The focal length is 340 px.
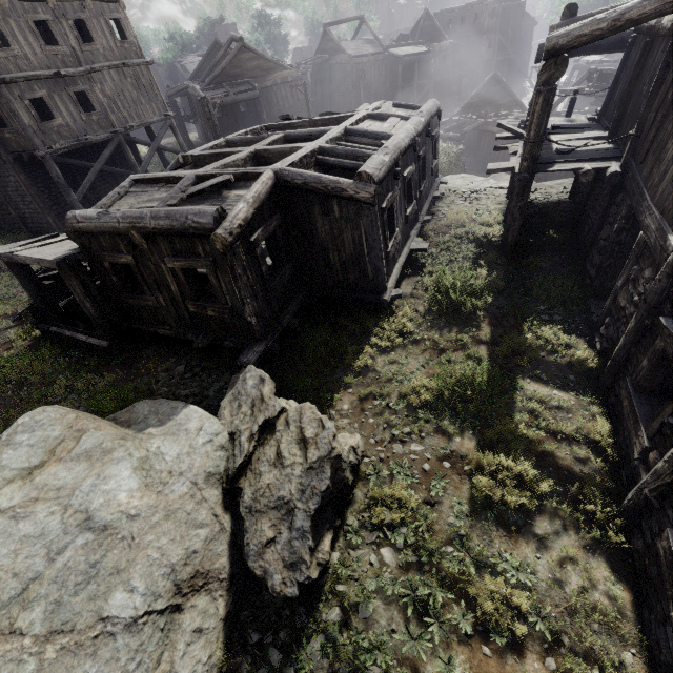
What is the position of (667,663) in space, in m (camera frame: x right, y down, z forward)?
(3.42, 3.38, 3.48)

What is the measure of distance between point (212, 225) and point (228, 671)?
21.9 feet

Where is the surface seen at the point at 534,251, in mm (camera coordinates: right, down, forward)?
(6042, -2580, 10258)

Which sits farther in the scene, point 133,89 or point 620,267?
point 133,89

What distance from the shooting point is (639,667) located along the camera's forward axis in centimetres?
367

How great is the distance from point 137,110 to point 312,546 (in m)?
25.9

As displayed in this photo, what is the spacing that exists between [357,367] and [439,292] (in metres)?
3.57

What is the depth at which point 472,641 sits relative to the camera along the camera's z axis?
4.01m

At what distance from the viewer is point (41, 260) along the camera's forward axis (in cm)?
812

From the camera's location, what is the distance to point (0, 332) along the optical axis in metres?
11.3

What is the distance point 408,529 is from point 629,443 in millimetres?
3553

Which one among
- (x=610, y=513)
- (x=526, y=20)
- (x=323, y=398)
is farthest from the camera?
(x=526, y=20)

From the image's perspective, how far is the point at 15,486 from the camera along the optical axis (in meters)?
4.34

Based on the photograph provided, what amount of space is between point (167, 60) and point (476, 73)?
155 ft

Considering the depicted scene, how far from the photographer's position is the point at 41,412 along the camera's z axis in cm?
523

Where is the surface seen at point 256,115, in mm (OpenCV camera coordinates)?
(-7448, -20495, 31156)

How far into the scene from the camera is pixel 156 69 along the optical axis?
4719 centimetres

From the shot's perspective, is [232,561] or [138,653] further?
[232,561]

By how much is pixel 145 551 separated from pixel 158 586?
1.39ft

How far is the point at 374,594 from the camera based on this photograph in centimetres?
447

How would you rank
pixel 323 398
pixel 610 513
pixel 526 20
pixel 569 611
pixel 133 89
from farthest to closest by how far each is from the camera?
pixel 526 20 > pixel 133 89 > pixel 323 398 > pixel 610 513 > pixel 569 611

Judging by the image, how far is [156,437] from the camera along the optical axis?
551 centimetres
